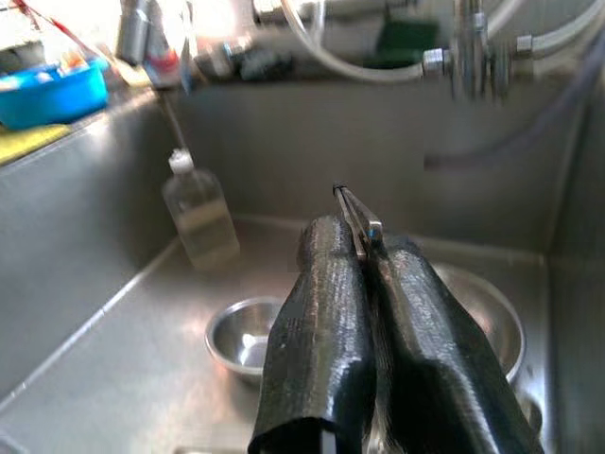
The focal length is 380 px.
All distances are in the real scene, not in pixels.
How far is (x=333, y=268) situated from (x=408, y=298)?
0.046 ft

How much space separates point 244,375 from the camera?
1.156 feet

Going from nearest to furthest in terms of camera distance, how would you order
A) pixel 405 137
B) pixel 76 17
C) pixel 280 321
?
pixel 280 321 → pixel 405 137 → pixel 76 17

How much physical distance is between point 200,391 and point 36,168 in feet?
1.02

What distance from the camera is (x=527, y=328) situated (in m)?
0.36

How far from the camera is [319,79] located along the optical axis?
0.44 m

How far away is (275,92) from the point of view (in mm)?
478

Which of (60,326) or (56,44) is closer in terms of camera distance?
(60,326)

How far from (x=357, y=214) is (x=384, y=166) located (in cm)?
39.2

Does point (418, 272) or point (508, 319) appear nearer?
point (418, 272)

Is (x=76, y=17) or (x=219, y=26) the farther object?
(x=76, y=17)

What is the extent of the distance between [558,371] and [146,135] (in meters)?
0.55

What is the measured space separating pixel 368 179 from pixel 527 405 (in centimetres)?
29.3

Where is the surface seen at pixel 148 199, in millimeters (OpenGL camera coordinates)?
(-229, 32, -556)

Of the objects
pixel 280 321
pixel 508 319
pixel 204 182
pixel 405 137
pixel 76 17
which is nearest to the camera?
pixel 280 321

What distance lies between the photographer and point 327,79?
438mm

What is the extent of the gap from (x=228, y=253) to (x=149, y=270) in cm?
12.3

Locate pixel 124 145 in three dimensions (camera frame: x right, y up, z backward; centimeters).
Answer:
(-24.6, 10.4, -51.3)

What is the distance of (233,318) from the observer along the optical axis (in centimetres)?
43.5

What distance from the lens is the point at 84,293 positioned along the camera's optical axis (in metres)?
0.49

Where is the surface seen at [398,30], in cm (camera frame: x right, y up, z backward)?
(10.4, 20.8, -40.9)

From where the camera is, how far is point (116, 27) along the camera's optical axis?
0.887ft

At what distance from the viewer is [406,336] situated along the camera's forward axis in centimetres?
5.9
